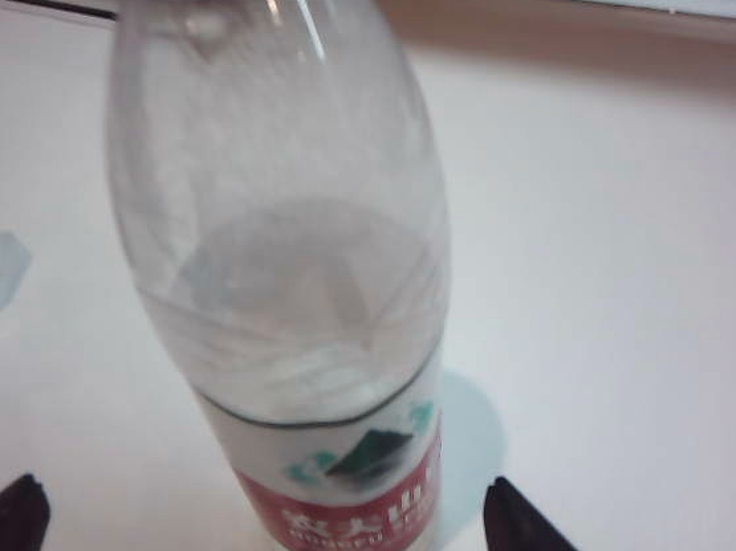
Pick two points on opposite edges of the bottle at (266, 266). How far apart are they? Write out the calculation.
Physical span ≈ 17.1 cm
Opposite edges: (131, 266), (448, 266)
Span in the image = 448 - 131 = 317 px
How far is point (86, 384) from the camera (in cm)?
28.3
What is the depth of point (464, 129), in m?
0.373
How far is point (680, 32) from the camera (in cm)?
41.2
